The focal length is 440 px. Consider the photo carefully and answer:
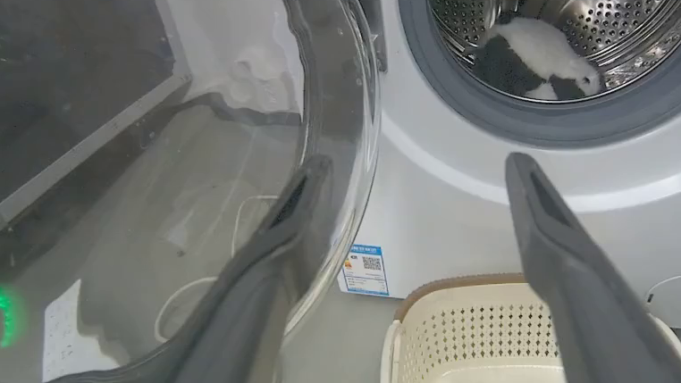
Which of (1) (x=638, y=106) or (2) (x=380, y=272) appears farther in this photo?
(2) (x=380, y=272)

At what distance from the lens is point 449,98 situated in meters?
0.475

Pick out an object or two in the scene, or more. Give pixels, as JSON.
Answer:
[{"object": "door", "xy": [87, 125]}]

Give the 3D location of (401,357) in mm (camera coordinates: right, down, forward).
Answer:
(72, 192, 523)

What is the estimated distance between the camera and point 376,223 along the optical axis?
0.607m

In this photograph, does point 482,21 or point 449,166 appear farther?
point 482,21

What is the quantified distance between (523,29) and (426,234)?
0.341 meters

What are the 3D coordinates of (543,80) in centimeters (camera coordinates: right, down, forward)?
(30.0, -16.3, 59.5)

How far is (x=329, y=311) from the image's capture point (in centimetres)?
75.1

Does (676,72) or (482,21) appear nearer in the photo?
(676,72)

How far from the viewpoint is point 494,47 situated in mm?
616

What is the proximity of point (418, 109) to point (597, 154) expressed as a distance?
0.693 feet

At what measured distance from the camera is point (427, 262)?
0.626m

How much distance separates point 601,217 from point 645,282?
0.129 m

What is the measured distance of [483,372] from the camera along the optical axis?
23.74 inches

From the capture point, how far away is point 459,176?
52.7 cm

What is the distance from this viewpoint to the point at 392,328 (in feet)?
1.637

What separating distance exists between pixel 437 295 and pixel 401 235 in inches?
3.77
